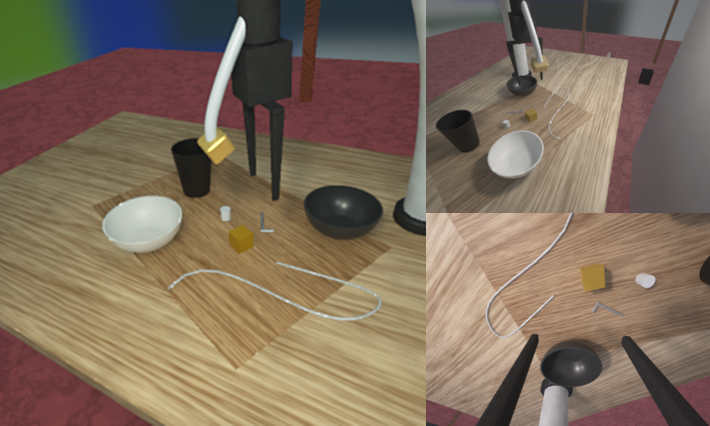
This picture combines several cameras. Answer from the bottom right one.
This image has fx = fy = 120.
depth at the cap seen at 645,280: 0.164 metres
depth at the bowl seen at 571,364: 0.276 metres
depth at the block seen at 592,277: 0.154 metres
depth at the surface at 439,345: 0.259 metres
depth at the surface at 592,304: 0.205 metres
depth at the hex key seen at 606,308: 0.203 metres
